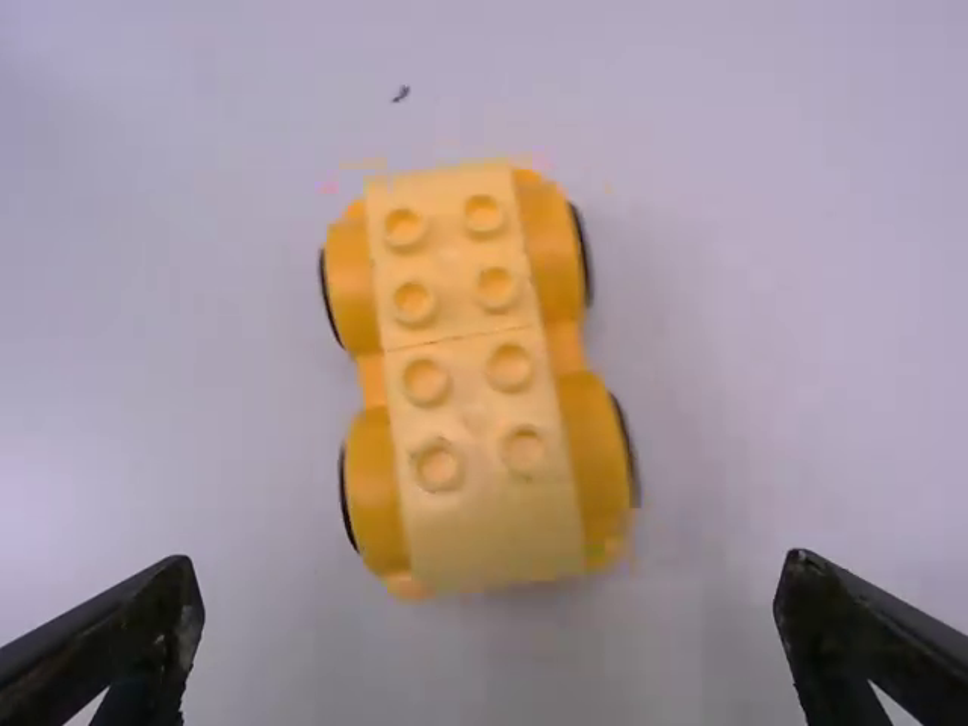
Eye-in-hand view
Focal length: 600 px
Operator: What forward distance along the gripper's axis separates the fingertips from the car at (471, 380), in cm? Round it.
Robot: Projected onto the approach axis, the distance from the fingertips to the car at (471, 380) comes to 3 cm.
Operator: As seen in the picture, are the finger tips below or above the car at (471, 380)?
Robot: In the picture, the finger tips are below the car at (471, 380).
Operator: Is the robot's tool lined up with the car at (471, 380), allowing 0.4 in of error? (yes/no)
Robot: no
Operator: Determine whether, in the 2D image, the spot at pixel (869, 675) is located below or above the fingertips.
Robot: The spot at pixel (869, 675) appears below the fingertips in the 2D image.
